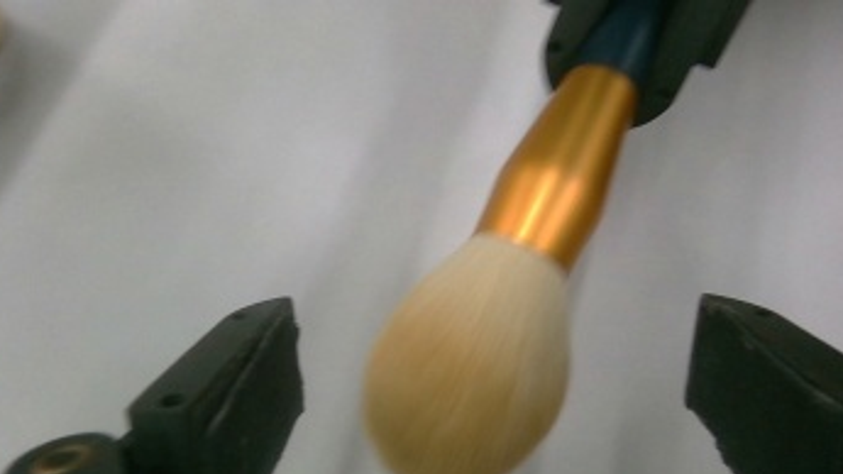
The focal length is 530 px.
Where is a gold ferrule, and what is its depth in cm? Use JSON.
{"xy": [543, 206], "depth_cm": 10.8}
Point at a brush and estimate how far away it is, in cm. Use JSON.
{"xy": [465, 379], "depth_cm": 9.6}
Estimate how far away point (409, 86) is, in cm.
19.5
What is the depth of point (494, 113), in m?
0.196
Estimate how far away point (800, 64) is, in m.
0.221
